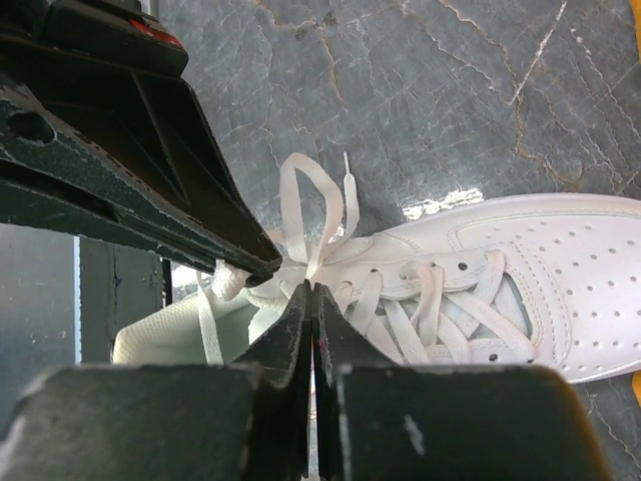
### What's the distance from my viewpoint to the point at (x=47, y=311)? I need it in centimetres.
42.0

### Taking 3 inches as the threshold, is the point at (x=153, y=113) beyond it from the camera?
yes

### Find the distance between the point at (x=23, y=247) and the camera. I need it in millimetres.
459

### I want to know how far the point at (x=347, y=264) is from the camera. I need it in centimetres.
18.1

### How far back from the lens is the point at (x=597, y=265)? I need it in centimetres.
16.1

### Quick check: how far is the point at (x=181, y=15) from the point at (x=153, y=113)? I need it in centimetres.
32.9

